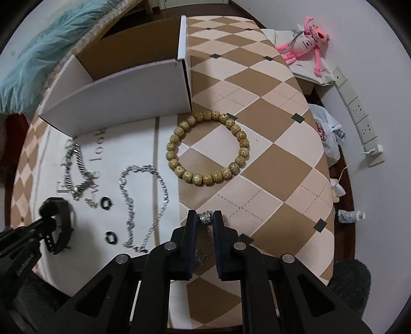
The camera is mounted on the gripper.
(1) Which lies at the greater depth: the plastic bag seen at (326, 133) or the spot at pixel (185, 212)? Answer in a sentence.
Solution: The plastic bag seen at (326, 133) is deeper.
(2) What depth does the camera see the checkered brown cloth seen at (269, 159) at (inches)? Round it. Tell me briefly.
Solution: Close to 6 inches.
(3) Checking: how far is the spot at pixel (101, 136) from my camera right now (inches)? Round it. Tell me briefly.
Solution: Around 6 inches.
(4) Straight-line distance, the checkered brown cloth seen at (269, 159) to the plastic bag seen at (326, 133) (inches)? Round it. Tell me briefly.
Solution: approx 19 inches
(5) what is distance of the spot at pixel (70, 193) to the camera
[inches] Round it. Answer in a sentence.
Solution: The spot at pixel (70, 193) sits about 6 inches away.
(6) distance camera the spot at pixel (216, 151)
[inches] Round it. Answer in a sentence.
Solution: That's 6 inches.
